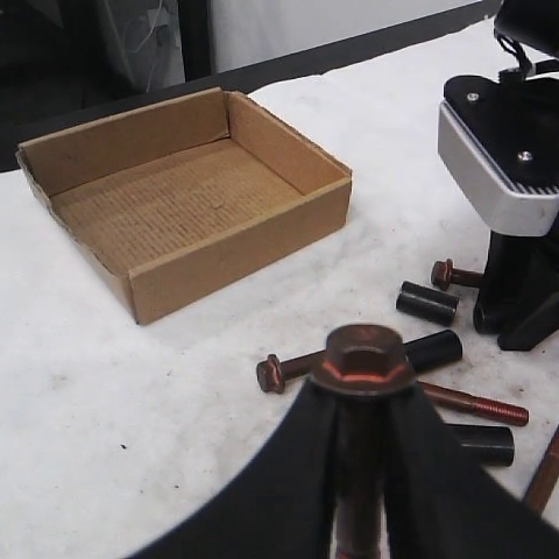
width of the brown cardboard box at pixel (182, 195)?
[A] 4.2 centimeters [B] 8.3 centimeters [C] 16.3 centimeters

C

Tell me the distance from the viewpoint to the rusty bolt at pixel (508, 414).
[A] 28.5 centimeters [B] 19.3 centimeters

A

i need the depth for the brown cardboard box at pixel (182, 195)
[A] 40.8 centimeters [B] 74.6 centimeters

A

